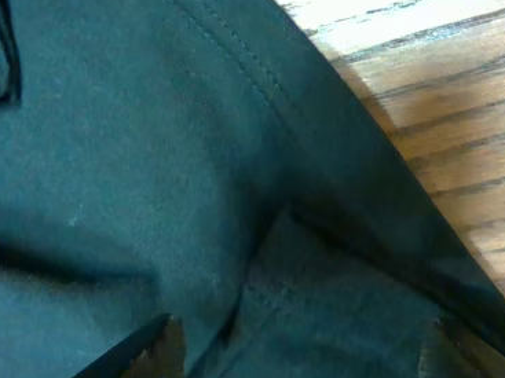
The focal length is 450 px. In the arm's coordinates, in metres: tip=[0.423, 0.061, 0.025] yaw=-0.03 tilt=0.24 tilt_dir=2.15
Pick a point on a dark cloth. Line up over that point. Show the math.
Dark cloth: at (135, 168)
Where the gripper would land: (317, 275)
Gap right in the picture ≈ -0.054 m
Gap up in the picture ≈ 0.028 m
Picture right, in the arm's axes = (cos(yaw), sin(yaw)) = (cos(-0.03), sin(-0.03)) = (1.000, -0.030)
Picture up, in the arm's axes = (-sin(yaw), cos(yaw)) = (0.030, 1.000)
Move = gap right * picture right + gap up * picture up = -0.054 * (1.000, -0.030) + 0.028 * (0.030, 1.000) = (-0.053, 0.030) m
Goal = tip + move = (0.423, 0.061) + (-0.053, 0.030) = (0.370, 0.091) m
Distance to move = sqrt((-0.053)^2 + 0.030^2) = 0.061 m
Already lined up (within 0.02 m)? 0.061 >= 0.02, so no
